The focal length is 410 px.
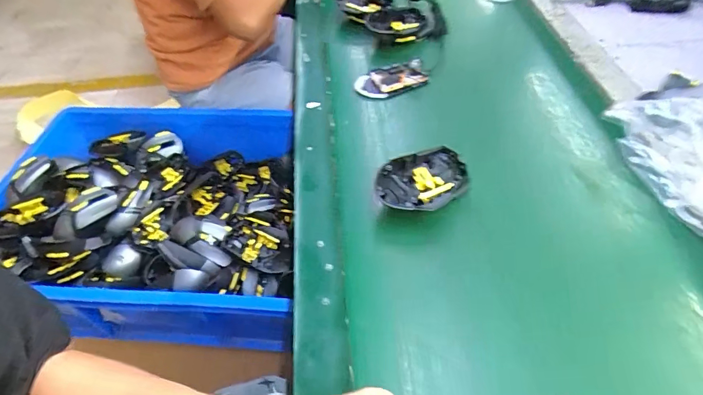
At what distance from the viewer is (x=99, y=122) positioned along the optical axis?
2.944 feet

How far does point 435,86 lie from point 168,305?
51.6 centimetres

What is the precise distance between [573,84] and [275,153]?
1.925ft

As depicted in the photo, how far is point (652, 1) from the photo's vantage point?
2.314 feet

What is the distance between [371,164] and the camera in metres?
0.530

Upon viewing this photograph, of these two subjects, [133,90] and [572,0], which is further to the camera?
[133,90]

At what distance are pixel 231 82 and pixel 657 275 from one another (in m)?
0.864

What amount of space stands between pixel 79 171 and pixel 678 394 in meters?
0.921

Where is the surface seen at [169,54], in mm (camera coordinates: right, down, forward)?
(-405, -319, 907)

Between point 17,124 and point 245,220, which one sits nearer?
point 245,220

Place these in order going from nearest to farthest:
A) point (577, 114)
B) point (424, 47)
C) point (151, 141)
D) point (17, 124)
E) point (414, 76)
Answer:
point (577, 114) → point (414, 76) → point (424, 47) → point (151, 141) → point (17, 124)

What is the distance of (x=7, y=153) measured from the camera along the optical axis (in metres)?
1.749

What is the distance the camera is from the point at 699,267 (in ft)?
1.434

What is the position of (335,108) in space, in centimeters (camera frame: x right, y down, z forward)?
(-2.4, -13.0, 59.6)

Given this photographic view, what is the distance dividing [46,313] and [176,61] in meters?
0.740

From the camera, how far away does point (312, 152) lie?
0.546 m

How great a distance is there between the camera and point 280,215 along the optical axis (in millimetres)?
717

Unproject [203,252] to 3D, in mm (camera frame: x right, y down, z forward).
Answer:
(-235, 87, 648)

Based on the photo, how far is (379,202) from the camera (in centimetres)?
44.9

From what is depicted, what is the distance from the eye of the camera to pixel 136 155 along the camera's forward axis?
85.0cm

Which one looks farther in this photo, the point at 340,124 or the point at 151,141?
the point at 151,141

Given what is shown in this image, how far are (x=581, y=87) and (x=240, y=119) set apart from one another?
2.114ft

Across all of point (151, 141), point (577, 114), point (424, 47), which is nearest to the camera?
point (577, 114)
